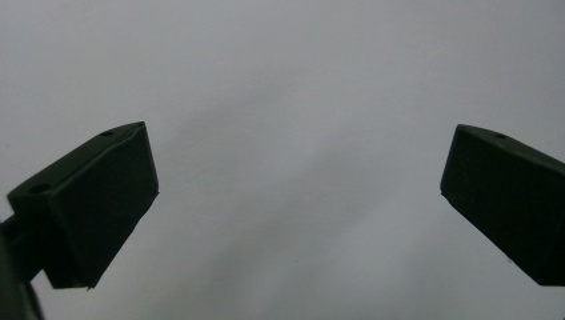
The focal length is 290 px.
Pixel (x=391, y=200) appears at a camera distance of 17 cm.
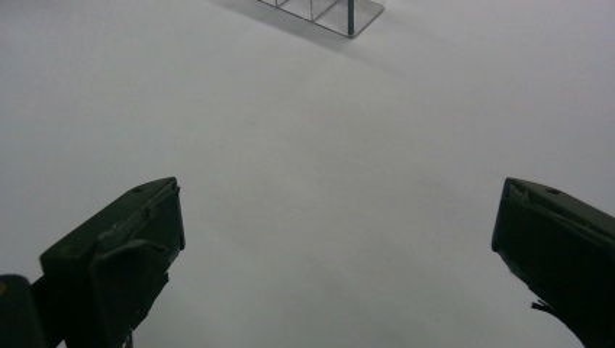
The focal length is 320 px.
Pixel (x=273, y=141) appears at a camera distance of 22 cm.
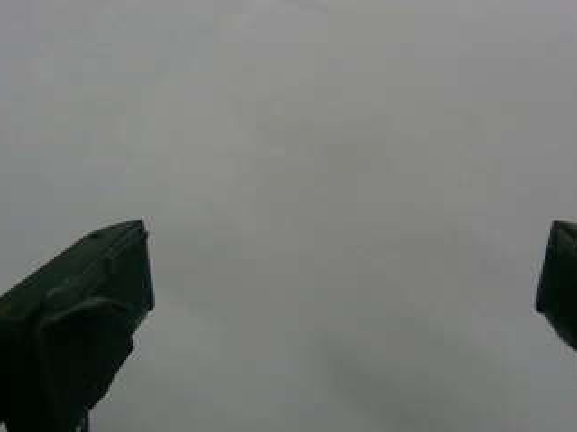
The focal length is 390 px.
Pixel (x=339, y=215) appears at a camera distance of 19 cm.
